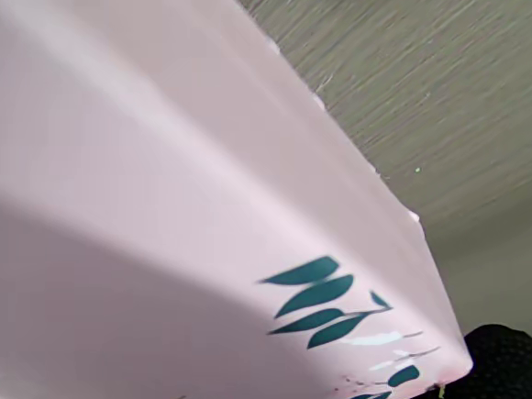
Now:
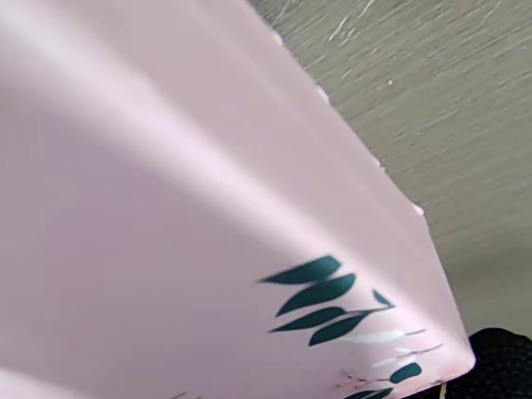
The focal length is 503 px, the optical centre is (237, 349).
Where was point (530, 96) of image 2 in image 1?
out of view
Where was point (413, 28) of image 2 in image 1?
out of view
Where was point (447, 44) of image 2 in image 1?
out of view
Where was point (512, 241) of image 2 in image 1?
out of view
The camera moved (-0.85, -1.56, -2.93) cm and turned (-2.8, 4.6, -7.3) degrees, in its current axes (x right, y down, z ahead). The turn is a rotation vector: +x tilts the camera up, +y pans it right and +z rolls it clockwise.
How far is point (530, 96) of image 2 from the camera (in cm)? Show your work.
Same point in image 1: out of view, so can't triangulate
Estimated depth ≈ 16.8 cm
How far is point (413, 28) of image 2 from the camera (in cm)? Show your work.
Same point in image 1: out of view, so can't triangulate
Estimated depth ≈ 14.8 cm
